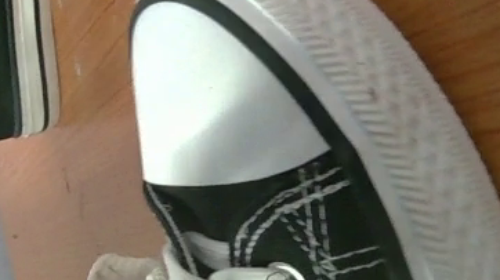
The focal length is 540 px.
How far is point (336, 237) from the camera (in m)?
0.10
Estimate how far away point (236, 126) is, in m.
0.11
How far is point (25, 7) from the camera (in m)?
0.30
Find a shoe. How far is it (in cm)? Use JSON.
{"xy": [311, 167], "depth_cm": 10.1}
